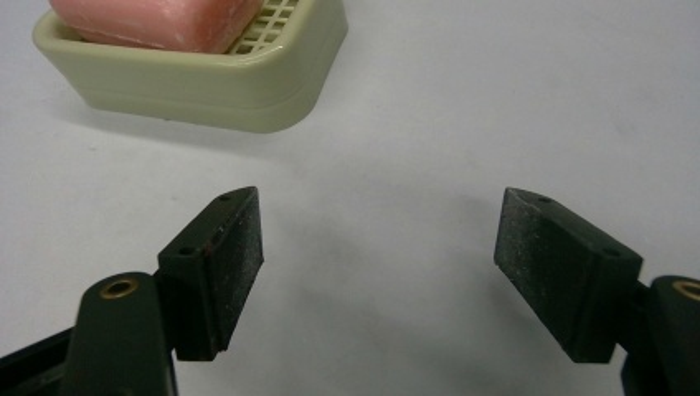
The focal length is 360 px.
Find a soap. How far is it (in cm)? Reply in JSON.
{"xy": [174, 25], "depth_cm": 13.0}
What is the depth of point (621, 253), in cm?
6.5
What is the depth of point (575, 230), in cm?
7.1
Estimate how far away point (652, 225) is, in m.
0.112
